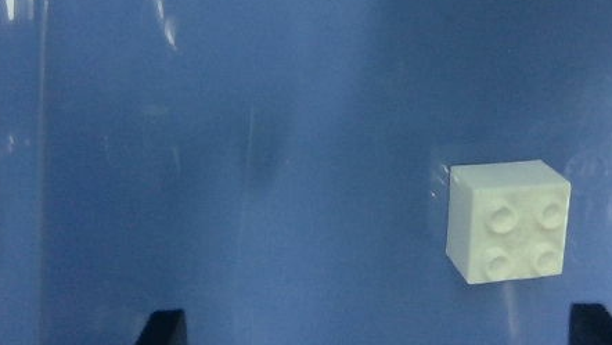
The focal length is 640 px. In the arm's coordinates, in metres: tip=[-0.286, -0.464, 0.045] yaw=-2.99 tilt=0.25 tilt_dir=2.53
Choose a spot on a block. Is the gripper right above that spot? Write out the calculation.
Block: at (508, 208)
Going straight down, the gripper lands at: (335, 233)
Error right in the image ≈ 0.048 m
Error up in the image ≈ 0.015 m
Image right, in the arm's axes = (cos(yaw), sin(yaw)) = (cos(-2.99), sin(-2.99)) = (-0.989, -0.151)
Image up, in the arm's axes = (-sin(yaw), cos(yaw)) = (0.151, -0.989)
Move = error right × image right + error up × image up = 0.048 × (-0.989, -0.151) + 0.015 × (0.151, -0.989) = (-0.045, -0.022) m
Target = tip + move = (-0.286, -0.464) + (-0.045, -0.022) = (-0.331, -0.486) m
Length of the move = √((-0.045)² + (-0.022)²) = 0.050 m
Lined up (within 0.02 m)? 0.050 ≥ 0.02, so no
